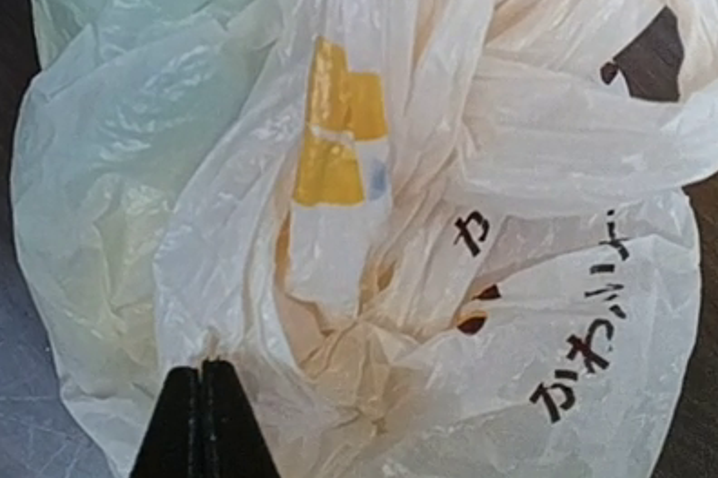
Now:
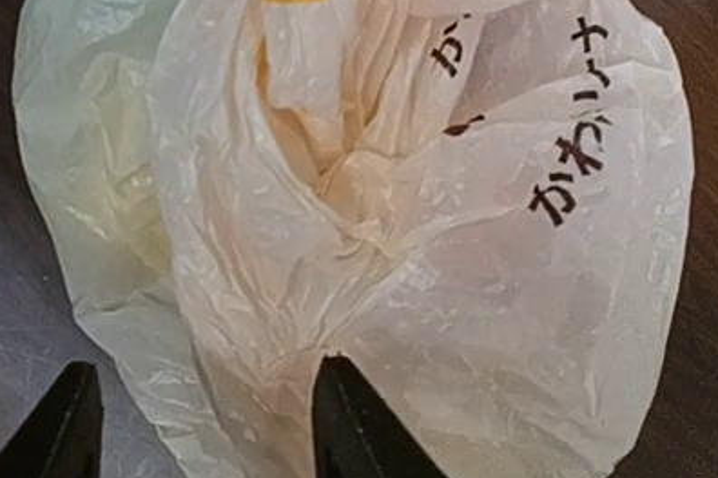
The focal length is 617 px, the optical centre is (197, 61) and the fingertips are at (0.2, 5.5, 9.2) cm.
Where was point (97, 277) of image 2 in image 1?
[89, 368]
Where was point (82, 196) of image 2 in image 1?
[79, 302]
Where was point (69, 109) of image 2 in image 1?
[69, 227]
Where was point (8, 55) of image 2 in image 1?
[5, 120]
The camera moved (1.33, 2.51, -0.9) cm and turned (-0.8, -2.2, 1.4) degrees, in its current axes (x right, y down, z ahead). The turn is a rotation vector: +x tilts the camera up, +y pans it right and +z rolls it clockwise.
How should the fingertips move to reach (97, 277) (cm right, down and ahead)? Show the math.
Match in image 1: (89, 368)
Lens distortion: too large to triangulate
Estimated depth: about 16.9 cm
Right of the camera: about -2.9 cm
Down from the camera: about 6.3 cm
Offset = (right, down, depth) - fingertips = (-2.9, 6.3, 16.9) - (0.2, 5.5, 9.2) = (-3.1, 0.8, 7.7) cm
Between the fingers? no
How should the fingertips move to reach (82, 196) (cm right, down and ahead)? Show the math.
Match in image 1: (79, 302)
Lens distortion: too large to triangulate
Estimated depth: about 15.9 cm
Right of the camera: about -3.1 cm
Down from the camera: about 3.6 cm
Offset = (right, down, depth) - fingertips = (-3.1, 3.6, 15.9) - (0.2, 5.5, 9.2) = (-3.3, -1.9, 6.7) cm
Between the fingers? no
